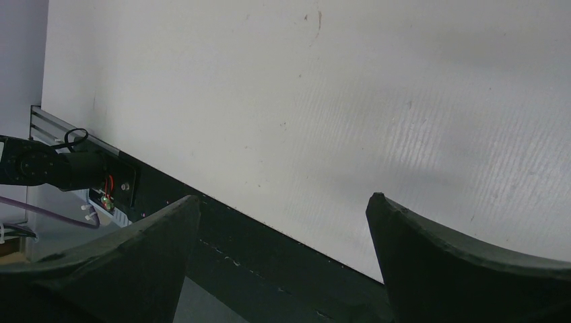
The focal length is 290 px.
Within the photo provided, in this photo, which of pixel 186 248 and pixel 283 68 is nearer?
pixel 186 248

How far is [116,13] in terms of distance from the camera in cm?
46.9

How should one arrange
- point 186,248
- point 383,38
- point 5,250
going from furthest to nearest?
1. point 5,250
2. point 383,38
3. point 186,248

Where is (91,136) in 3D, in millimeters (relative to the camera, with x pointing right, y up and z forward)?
(-355, 50, 527)

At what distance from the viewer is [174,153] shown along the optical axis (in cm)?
41.7

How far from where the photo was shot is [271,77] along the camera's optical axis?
1.078ft

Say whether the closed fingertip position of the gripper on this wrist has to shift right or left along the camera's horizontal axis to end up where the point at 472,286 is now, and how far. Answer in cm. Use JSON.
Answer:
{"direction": "right", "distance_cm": 4.4}

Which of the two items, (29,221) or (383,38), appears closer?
(383,38)

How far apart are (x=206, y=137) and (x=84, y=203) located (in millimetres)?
349

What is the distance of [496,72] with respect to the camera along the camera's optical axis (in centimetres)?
22.6

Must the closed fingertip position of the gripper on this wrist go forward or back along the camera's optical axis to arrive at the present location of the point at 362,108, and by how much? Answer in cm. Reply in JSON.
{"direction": "forward", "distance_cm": 13.1}

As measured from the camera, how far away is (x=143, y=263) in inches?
3.55

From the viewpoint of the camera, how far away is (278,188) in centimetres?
33.3

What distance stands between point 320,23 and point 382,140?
13.5 cm

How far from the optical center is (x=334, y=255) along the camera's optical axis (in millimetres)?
303

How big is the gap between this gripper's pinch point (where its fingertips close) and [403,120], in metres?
0.166

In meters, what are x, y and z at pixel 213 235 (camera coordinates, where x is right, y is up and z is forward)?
(-0.097, -0.095, 0.388)

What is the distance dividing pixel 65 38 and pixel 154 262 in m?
0.656

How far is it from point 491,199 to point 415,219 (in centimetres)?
17.6

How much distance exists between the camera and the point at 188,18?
38.8 centimetres

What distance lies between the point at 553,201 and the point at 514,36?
12.8cm

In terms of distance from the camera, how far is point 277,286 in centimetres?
34.2

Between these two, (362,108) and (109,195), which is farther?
(109,195)

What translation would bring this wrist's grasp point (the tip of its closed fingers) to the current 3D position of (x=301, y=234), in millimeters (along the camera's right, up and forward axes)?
(19, -60, 172)

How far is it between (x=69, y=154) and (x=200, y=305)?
31.9 cm

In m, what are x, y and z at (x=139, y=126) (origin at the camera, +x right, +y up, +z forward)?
(-0.231, 0.060, 0.455)

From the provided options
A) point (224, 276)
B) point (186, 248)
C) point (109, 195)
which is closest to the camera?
point (186, 248)
